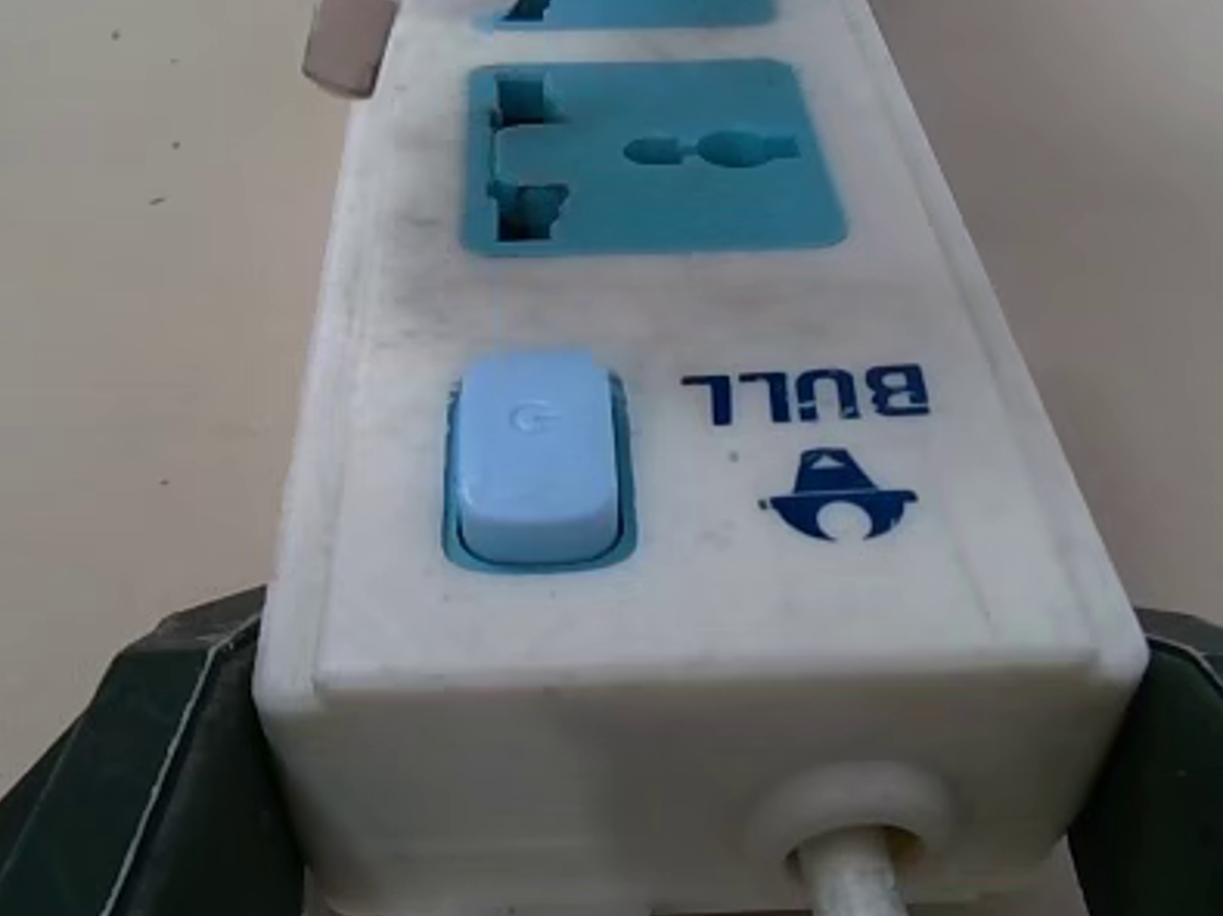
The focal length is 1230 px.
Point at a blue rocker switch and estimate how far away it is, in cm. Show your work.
Pixel: (535, 458)
Opposite edges: (451, 459), (619, 459)
Apparent span = 619 - 451 = 168 px
Actual span ~ 1.1 cm
Depth = focal length * actual span / apparent span = 1230 * 1.1 / 168 = 8.1 cm
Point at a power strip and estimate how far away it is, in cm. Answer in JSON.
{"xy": [693, 560], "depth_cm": 7.8}
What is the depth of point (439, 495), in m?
0.08
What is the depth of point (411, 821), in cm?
8.1
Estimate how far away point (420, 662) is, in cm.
7.2
